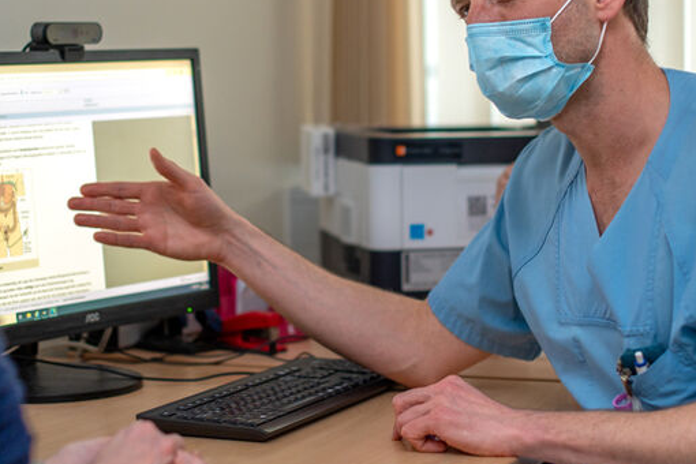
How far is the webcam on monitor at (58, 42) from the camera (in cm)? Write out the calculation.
Edge pixels: (28, 41), (100, 41)
Real size: about 10.4 cm
Size in pixels = 100 - 28 = 72 px
Focal length: about 1050 px
Distance from the camera = focal length * real size / size in pixels = 1050 * 10.4 / 72 = 151.7 cm
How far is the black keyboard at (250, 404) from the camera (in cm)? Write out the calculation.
Edge pixels: (138, 418), (393, 384)
Real size: about 32.7 cm
Size in pixels = sqrt((393 - 138)^2 + (418 - 384)^2) = 257 px
Distance from the camera = focal length * real size / size in pixels = 1050 * 32.7 / 257 = 133.6 cm
